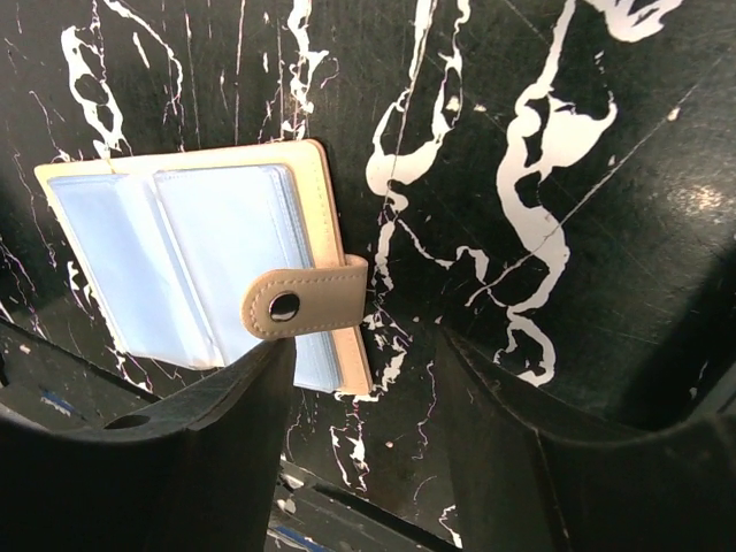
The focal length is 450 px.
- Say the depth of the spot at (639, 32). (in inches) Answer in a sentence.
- The estimated depth of the spot at (639, 32) from the camera is 3.8 in.
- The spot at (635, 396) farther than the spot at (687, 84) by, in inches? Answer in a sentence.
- With the spot at (687, 84) set to zero depth, the spot at (635, 396) sits at 1.7 in.
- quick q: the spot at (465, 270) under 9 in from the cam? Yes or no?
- Yes.
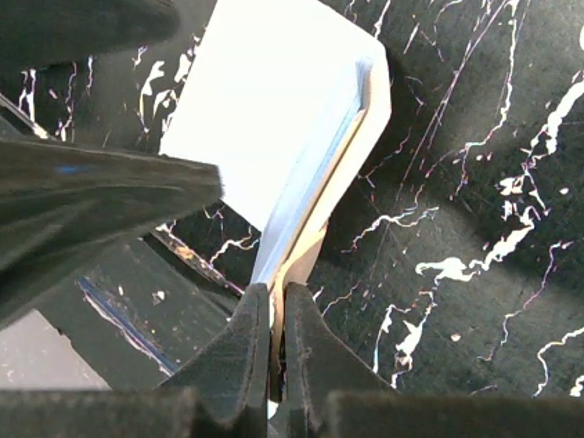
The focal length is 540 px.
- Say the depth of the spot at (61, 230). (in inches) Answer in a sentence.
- The estimated depth of the spot at (61, 230) from the camera is 5.3 in.
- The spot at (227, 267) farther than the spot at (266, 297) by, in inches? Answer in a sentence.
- With the spot at (266, 297) set to zero depth, the spot at (227, 267) sits at 6.3 in.
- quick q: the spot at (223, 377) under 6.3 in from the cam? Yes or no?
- Yes.
